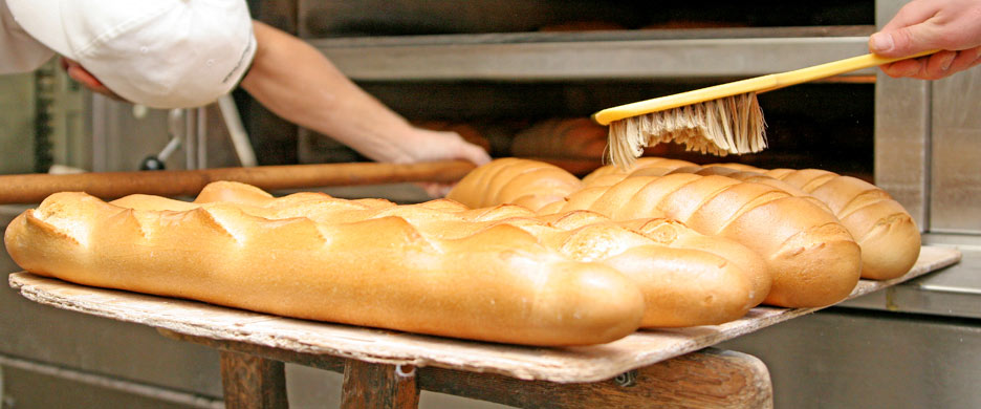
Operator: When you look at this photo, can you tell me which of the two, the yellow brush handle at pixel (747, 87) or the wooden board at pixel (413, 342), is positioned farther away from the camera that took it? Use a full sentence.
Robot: From the camera's viewpoint, the farther of the yellow brush handle at pixel (747, 87) and the wooden board at pixel (413, 342) is the yellow brush handle.
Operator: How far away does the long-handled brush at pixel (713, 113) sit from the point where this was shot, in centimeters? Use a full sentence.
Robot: Measured from the camera, the long-handled brush at pixel (713, 113) is 117.4cm away.
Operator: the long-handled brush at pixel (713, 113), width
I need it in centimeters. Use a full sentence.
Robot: A grasp on the long-handled brush at pixel (713, 113) requires a jaw opening of about 6.3cm.
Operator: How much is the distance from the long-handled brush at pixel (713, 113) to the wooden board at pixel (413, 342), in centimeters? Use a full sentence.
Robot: The 3D distance between the long-handled brush at pixel (713, 113) and the wooden board at pixel (413, 342) comes to 40.2cm.
